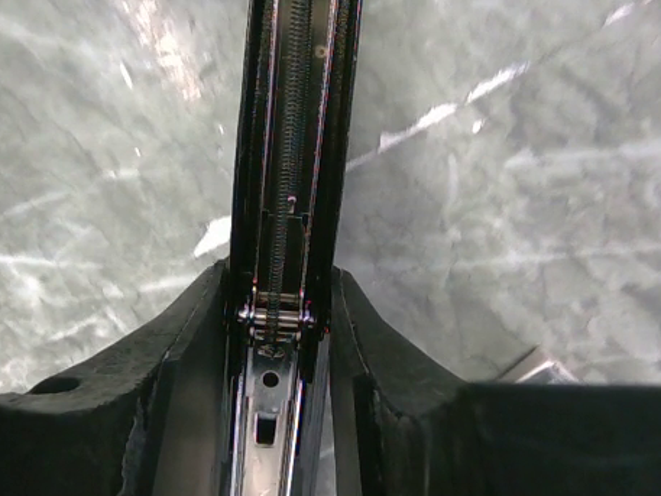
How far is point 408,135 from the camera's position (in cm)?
16.0

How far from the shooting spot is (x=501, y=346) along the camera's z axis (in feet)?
0.587

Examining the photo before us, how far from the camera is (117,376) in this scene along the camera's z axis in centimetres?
7.9

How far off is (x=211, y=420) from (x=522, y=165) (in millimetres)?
108

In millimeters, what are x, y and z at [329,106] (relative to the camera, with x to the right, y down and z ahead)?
(0, -31, 125)

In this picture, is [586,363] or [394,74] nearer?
[394,74]

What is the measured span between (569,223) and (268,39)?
0.332ft

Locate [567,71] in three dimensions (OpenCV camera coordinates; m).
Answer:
(0.064, -0.047, 0.153)

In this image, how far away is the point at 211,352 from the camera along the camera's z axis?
0.109 metres

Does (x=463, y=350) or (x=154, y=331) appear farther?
(x=463, y=350)

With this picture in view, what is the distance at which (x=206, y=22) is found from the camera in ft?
0.497

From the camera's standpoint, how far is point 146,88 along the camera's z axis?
0.158 meters

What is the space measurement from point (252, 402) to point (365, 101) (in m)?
0.085

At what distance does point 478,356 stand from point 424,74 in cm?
8.7

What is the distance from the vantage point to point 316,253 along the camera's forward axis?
0.432 ft

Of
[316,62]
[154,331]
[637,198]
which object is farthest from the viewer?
[637,198]

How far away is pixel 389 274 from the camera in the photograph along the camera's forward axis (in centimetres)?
17.3
